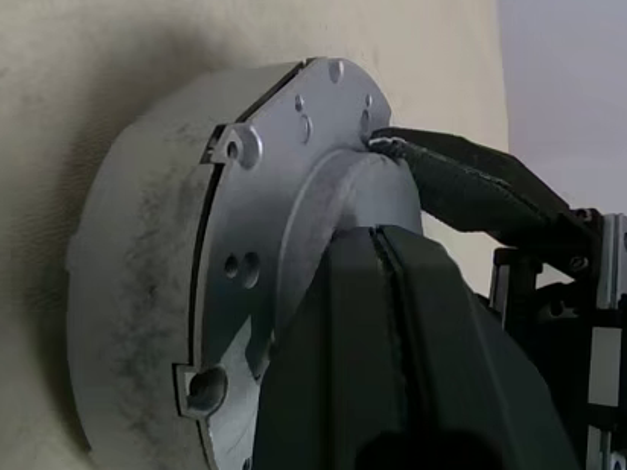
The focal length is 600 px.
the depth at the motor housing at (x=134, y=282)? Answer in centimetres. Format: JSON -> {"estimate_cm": 9.1}
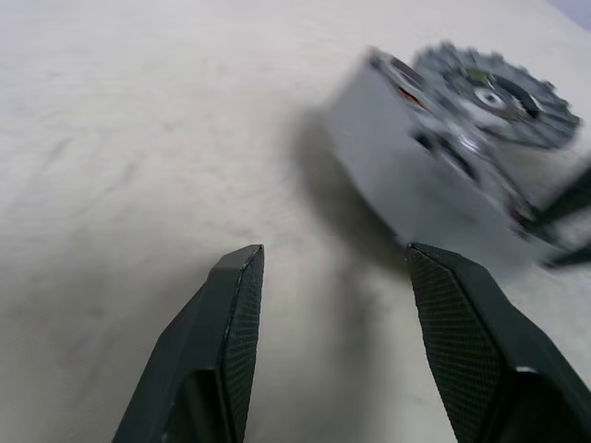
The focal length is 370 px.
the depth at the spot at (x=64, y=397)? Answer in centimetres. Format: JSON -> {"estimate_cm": 8.1}
